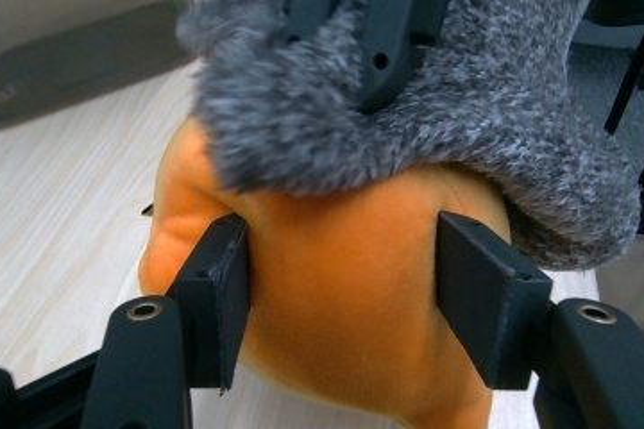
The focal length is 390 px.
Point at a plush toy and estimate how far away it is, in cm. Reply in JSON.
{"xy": [338, 179], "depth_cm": 7.4}
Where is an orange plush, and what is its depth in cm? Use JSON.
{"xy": [349, 342], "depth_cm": 8.3}
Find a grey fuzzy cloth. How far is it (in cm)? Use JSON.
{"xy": [483, 113], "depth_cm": 8.9}
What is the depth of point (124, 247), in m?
0.219
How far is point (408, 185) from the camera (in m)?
0.079
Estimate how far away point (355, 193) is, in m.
0.077
